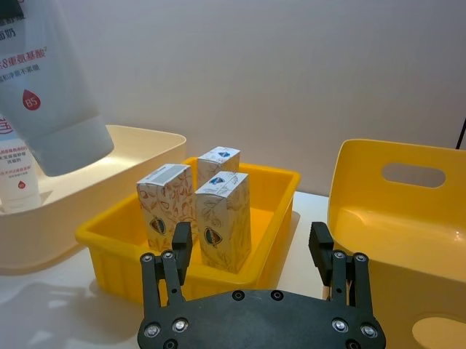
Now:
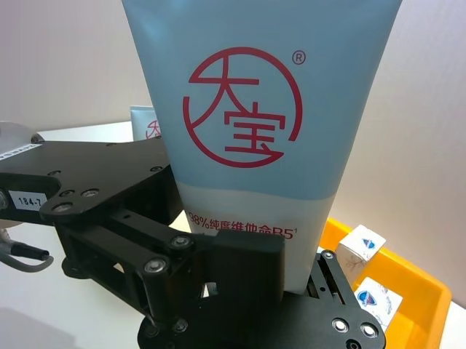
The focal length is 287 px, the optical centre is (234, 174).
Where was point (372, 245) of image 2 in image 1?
[227, 154]
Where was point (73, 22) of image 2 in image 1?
out of view
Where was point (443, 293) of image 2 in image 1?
[293, 176]
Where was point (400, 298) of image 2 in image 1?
[246, 174]
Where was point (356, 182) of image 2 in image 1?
[219, 126]
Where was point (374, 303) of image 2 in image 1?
[222, 181]
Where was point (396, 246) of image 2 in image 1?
hidden
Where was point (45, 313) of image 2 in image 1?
out of view
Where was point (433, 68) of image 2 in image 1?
[237, 10]
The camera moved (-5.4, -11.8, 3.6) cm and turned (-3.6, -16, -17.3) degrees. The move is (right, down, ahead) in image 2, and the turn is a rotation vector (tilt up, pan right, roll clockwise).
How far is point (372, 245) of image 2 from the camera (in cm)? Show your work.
Match in image 1: (227, 154)
Lens distortion: small
Without the rotation = (227, 154) rotated by (3.6, 16, 17.3) degrees = (317, 146)
Disparity in y = 146 - 245 = -99 px
Pixels from centre = 146 - 174 = -28 px
Depth = (focal length * move down - pixels from centre * move ahead) / disparity = (287 * (-11.8) - (-28) * 3.6) / (-99) = (-3386.6 - (-100.8)) / (-99) = -3285.8 / (-99) = 33.2 cm
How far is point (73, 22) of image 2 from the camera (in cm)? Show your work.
Match in image 1: out of view, so can't triangulate
Estimated depth ≈ 61.3 cm
